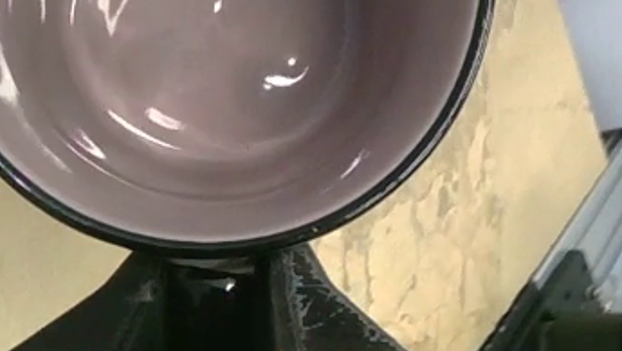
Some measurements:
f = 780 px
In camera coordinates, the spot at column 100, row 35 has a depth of 14.4 cm.
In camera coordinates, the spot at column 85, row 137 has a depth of 13.5 cm.
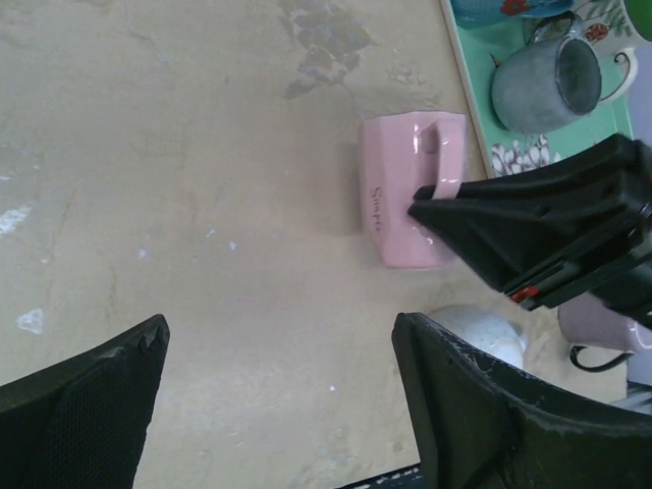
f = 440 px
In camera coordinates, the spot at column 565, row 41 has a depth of 44.1 cm.
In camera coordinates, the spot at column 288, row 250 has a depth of 38.7 cm.
